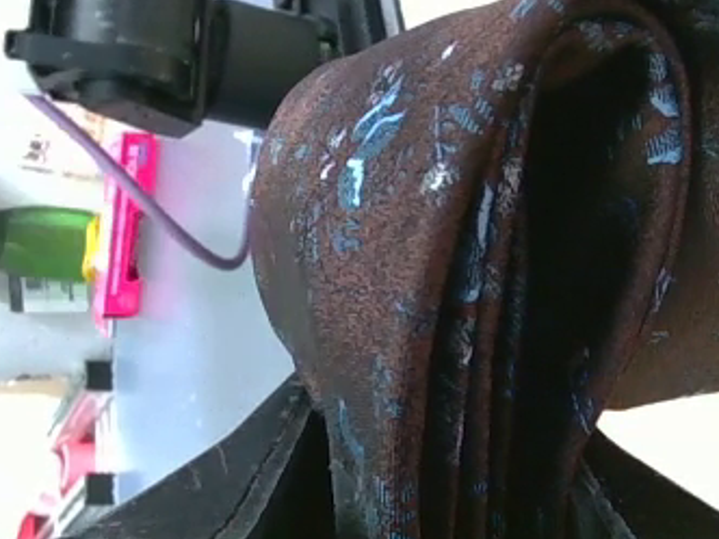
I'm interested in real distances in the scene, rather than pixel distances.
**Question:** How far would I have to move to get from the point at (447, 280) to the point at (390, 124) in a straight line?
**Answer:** About 1.7 centimeters apart.

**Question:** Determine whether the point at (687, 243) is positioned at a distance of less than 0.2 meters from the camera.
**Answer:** Yes

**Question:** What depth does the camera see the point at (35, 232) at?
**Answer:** That's 78.8 centimeters.

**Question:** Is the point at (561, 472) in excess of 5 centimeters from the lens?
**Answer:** Yes

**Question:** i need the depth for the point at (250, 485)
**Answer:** The point at (250, 485) sits about 9.1 centimeters away.

